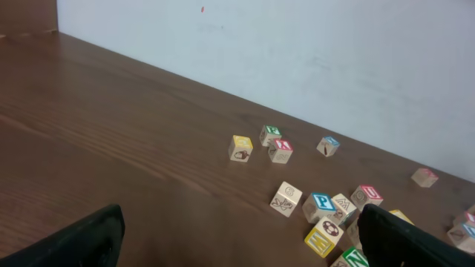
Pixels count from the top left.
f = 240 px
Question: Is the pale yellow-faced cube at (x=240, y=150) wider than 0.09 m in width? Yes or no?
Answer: No.

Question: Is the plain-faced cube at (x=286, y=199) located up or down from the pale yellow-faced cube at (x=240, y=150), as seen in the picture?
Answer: Down.

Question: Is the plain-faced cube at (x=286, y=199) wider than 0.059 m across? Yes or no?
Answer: No.

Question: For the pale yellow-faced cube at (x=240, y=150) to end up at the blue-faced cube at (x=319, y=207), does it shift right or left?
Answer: Right.

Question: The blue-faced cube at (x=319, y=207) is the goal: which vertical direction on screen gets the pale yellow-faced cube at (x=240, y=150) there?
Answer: Down.

